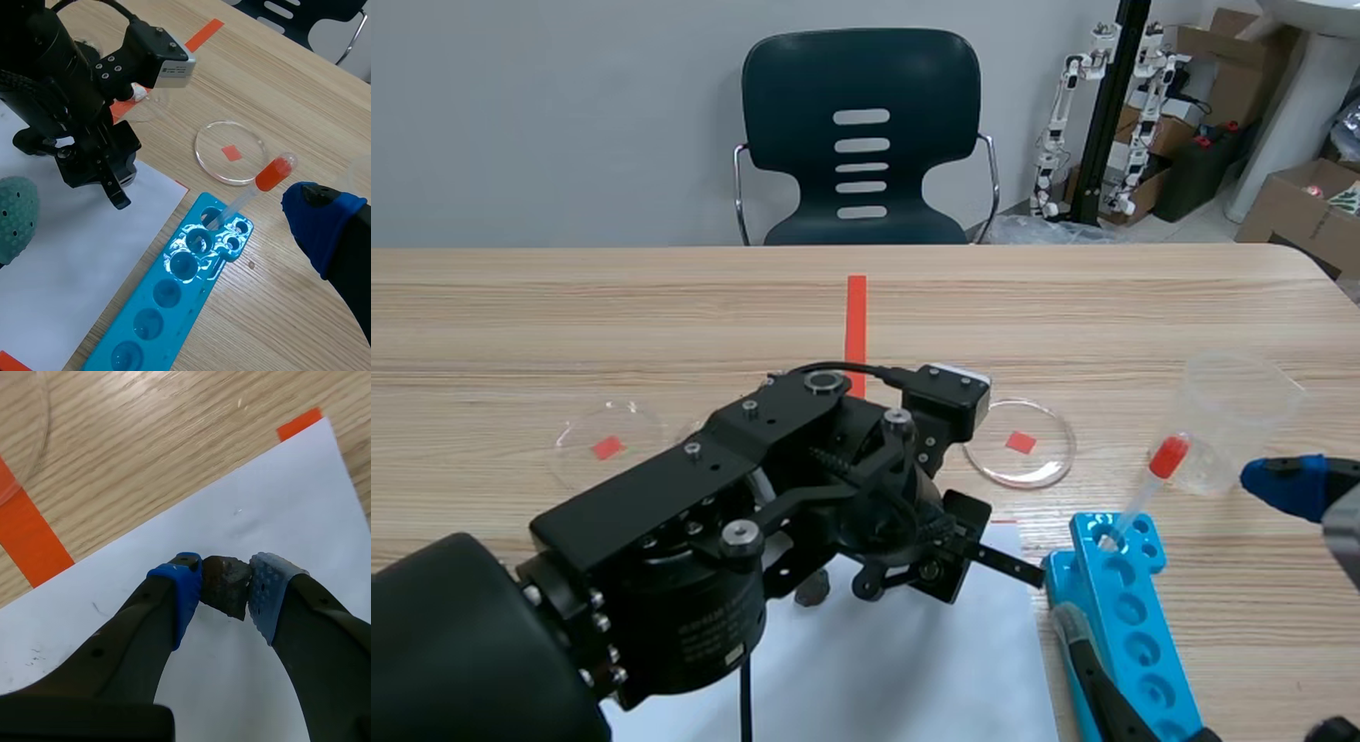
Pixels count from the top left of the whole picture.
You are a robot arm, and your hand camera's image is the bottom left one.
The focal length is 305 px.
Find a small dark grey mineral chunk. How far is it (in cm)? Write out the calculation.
Position in the image: (223, 589)
Endpoints: (202, 583), (248, 590)
Span in the image = √((248 − 202)² + (590 − 583)²) = 47 px
Real span ≈ 2.2 cm
Distance from the camera = focal length × real span ÷ span in the image = 305 × 2.2 ÷ 47 = 14.3 cm
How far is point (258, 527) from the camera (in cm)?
12.6
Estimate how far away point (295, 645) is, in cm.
11.3
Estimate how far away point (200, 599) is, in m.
0.15
